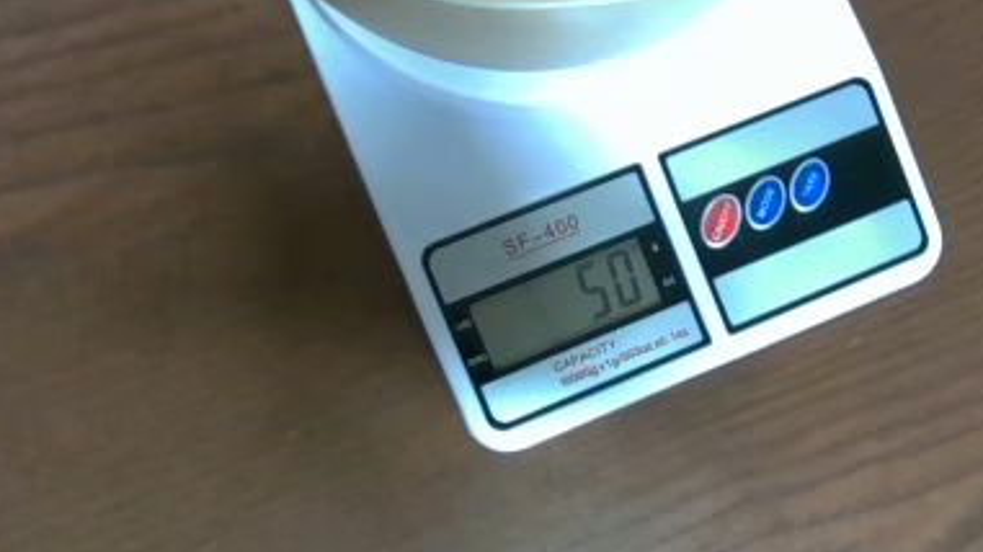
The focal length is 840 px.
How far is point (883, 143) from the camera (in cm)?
24.3
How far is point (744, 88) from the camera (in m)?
0.240
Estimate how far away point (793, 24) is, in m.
0.242
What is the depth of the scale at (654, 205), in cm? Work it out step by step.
True size: about 14.8 cm
Edge pixels: (382, 219), (854, 23)
Size in pixels = sqrt((854 - 382)^2 + (219 - 23)^2) = 511 px
Distance = focal length * true size / size in pixels = 840 * 14.8 / 511 = 24.3 cm
